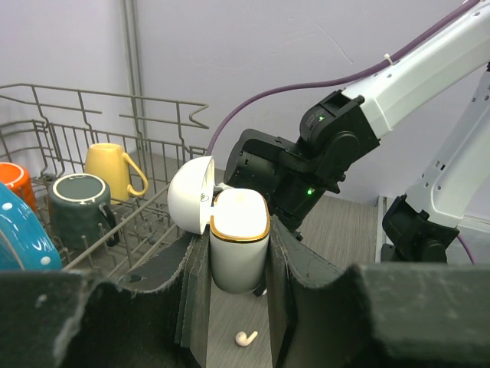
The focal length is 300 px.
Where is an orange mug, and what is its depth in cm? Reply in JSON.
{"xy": [14, 175], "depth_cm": 49.3}
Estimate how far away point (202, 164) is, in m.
0.113
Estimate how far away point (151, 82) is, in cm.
86.6
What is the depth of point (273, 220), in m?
0.134
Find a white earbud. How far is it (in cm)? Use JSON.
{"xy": [242, 340], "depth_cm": 37.4}
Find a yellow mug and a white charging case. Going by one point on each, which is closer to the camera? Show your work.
Yellow mug: pixel (108, 160), depth ≈ 53.3 cm
White charging case: pixel (237, 218), depth ≈ 11.3 cm
Comparison: 11.3 < 53.3
Closer to the camera: white charging case
